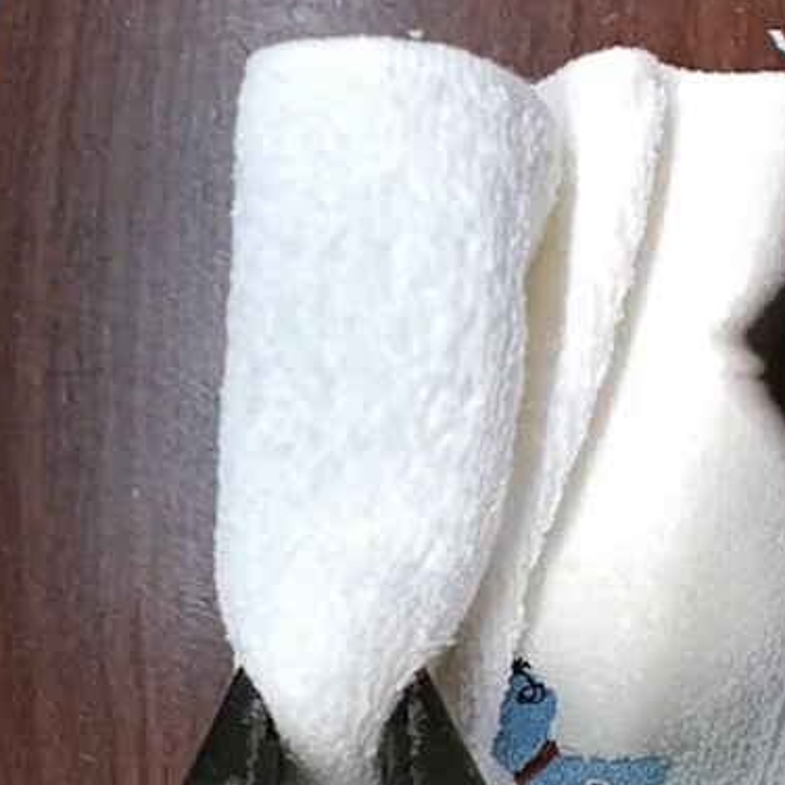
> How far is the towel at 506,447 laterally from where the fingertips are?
right 20 mm
